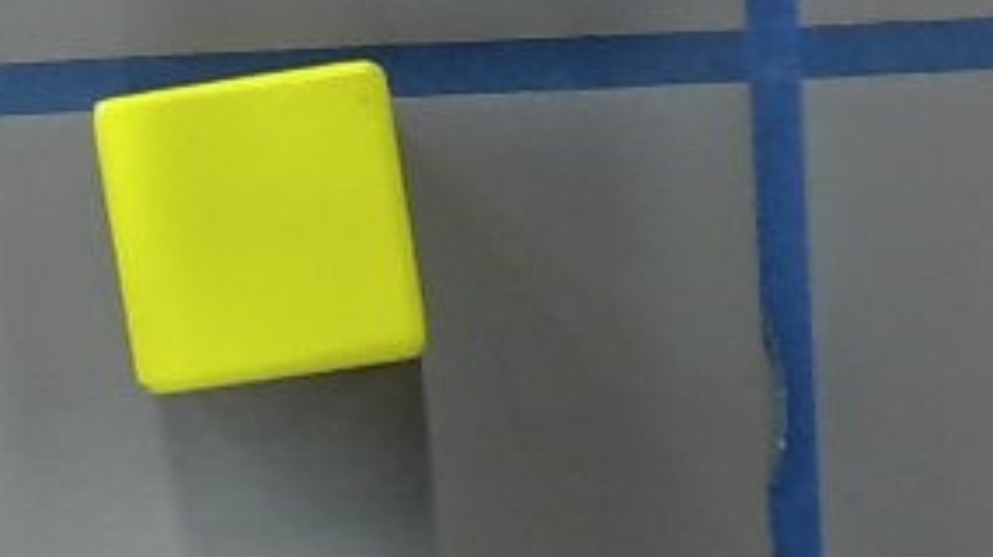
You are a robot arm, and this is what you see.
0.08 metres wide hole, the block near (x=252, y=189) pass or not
yes
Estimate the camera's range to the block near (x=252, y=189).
around 27.3 centimetres
